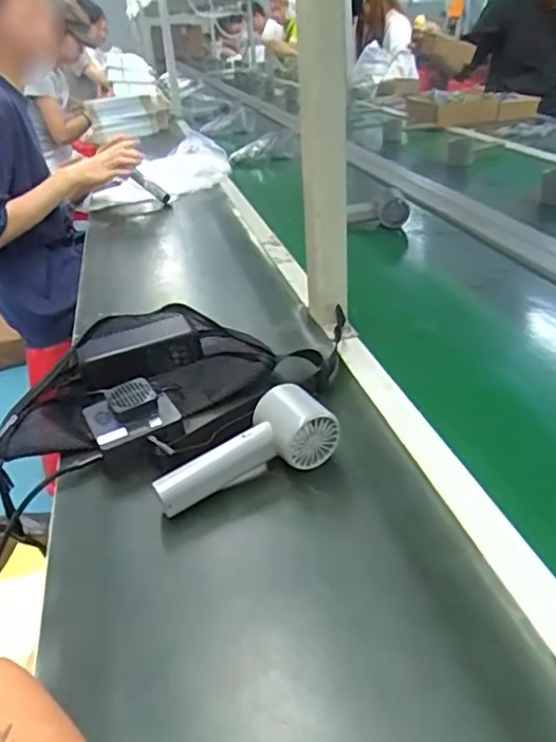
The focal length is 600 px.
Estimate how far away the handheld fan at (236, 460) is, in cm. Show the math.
Opposite edges: (169, 518), (317, 401)
True size ≈ 15.9 cm
Size in the image = √((317 - 169)² + (518 - 401)²) = 189 px
Distance = focal length × true size / size in the image = 600 × 15.9 / 189 = 50.5 cm
